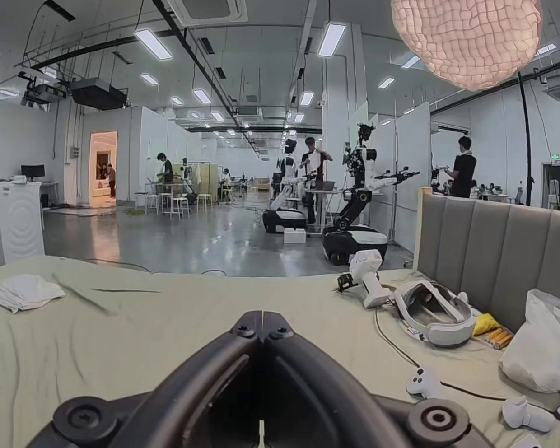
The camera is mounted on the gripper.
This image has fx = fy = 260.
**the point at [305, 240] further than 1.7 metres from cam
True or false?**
True

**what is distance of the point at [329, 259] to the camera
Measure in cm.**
279.4 centimetres

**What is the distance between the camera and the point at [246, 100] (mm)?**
7180 millimetres

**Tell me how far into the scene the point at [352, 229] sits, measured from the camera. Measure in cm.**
281.5 centimetres

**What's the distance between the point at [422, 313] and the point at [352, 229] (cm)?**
215.9 centimetres

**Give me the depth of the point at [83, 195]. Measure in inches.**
235.3 inches

